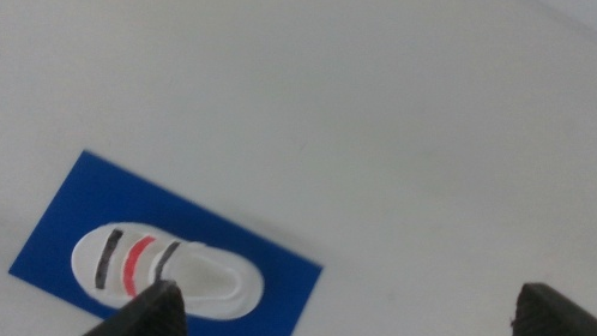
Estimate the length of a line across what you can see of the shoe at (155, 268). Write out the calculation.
True span ≈ 13.6 cm
Edges: (72, 259), (263, 281)
Span in the image = √((263 - 72)² + (281 - 259)²) = 192 px
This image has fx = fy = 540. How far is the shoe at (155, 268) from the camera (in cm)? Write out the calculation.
Depth = focal length · true span / span in the image = 540 · 13.6 / 192 = 38.2 cm
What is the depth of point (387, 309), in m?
0.42
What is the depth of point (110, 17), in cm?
42.8
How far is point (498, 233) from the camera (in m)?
0.45
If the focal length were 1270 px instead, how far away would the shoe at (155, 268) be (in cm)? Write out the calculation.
Depth = focal length · true span / span in the image = 1270 · 13.6 / 192 = 90.0 cm
